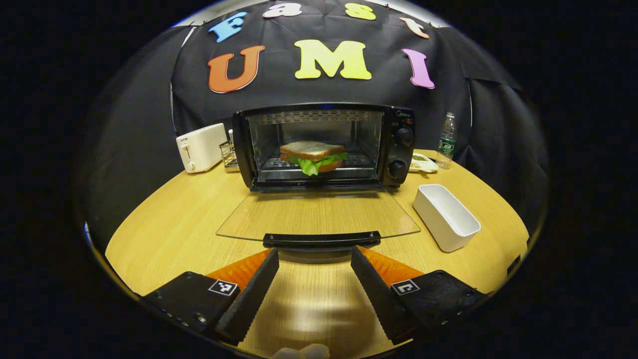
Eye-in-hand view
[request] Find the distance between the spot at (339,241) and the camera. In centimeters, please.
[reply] 17.2 cm.
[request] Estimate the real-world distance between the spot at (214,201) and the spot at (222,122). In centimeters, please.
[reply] It comes to 49.3 cm.
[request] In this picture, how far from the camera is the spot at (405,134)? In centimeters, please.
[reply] The spot at (405,134) sits about 22.3 cm away.
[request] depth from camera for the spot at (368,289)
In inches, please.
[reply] Roughly 3.6 in.
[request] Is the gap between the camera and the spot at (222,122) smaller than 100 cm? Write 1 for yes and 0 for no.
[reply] 1
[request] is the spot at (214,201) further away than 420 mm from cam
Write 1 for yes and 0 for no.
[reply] 0
